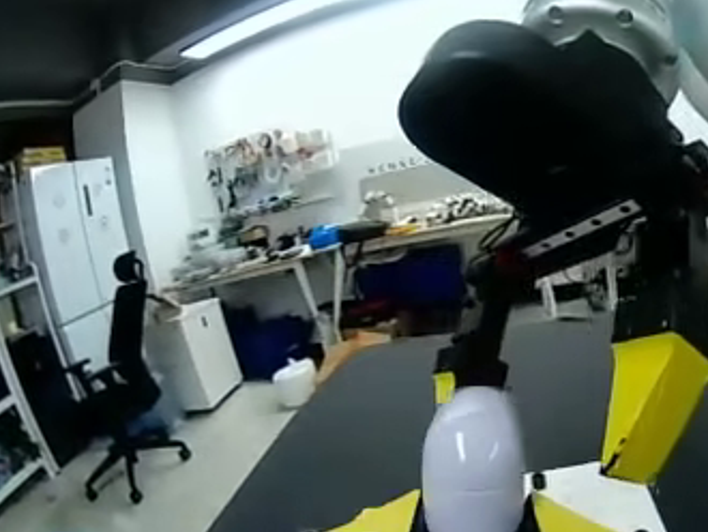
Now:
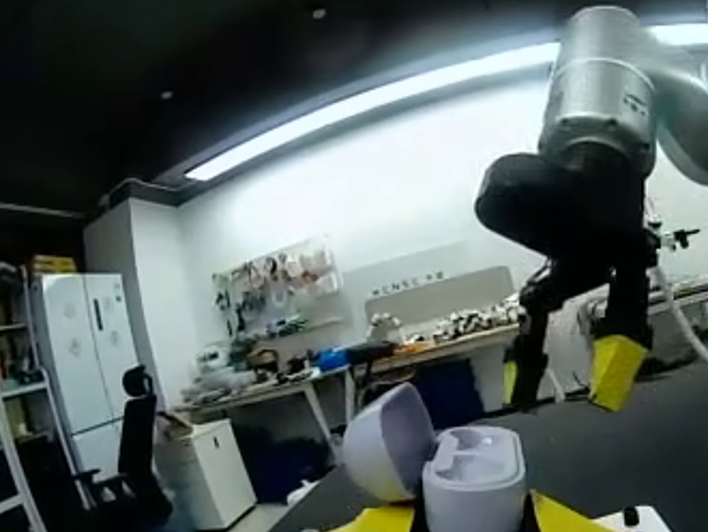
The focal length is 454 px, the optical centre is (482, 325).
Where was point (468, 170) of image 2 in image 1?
hidden
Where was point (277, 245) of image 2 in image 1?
[272, 123]
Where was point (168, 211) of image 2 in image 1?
[161, 90]
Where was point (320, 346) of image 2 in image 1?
[312, 223]
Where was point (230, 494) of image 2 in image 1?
[217, 374]
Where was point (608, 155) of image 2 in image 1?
moved
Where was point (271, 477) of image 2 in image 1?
[257, 354]
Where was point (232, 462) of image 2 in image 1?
[220, 341]
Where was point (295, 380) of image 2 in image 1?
[284, 258]
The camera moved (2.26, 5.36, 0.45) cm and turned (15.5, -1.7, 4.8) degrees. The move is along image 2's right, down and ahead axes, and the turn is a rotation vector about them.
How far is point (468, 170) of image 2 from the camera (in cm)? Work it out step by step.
In image 1: hidden, so can't triangulate
Depth ≈ 309.7 cm
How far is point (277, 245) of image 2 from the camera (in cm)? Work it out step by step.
In image 1: (272, 123)
Lens distortion: too large to triangulate
Depth ≈ 326.4 cm
